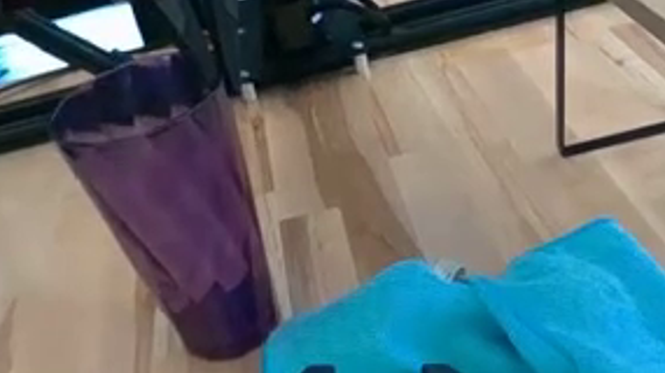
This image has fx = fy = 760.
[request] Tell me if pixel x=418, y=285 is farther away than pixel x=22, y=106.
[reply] No.
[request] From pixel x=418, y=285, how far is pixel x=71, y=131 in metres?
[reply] 0.189 m.
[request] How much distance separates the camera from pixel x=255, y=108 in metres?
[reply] 0.688 m.
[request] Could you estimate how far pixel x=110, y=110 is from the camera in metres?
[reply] 0.402 m.
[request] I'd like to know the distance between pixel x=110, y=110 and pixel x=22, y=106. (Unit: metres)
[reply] 0.398 m.
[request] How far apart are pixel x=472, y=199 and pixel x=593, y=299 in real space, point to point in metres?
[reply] 0.152 m.
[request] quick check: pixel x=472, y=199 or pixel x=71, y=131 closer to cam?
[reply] Pixel x=71, y=131.
